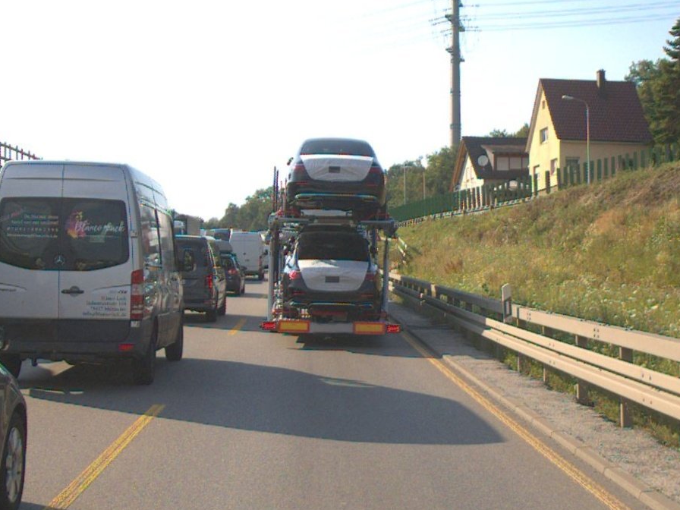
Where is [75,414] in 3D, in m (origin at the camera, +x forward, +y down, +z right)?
(12.25, 1.53, -2.65)

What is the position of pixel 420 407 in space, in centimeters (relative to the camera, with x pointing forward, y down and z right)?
(1343, 160, 88)

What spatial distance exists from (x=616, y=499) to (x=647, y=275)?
107ft

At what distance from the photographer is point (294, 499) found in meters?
8.11

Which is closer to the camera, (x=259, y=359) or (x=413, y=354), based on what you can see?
(x=259, y=359)

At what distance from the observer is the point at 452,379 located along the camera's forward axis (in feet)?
54.9

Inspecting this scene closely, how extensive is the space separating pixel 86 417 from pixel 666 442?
218 inches

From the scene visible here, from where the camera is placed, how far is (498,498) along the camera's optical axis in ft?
27.2

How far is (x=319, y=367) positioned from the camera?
719 inches

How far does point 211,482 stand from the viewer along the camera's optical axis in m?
8.82

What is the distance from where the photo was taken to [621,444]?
10.5 metres

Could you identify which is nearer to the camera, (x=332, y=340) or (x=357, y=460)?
(x=357, y=460)

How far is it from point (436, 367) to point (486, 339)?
3.65m

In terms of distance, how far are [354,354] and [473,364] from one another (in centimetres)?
264

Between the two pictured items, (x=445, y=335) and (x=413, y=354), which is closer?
(x=413, y=354)

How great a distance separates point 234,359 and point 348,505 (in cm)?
1143

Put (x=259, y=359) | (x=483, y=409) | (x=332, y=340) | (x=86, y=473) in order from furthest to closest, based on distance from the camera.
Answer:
(x=332, y=340) → (x=259, y=359) → (x=483, y=409) → (x=86, y=473)

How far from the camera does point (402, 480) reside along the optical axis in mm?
8956

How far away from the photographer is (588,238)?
1889 inches

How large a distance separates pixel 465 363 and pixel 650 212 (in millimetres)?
28714

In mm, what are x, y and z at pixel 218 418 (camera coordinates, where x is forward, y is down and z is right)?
(12221, 1558, -1219)

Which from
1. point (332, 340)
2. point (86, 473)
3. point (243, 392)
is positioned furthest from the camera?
point (332, 340)

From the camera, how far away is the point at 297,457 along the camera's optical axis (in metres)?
9.95
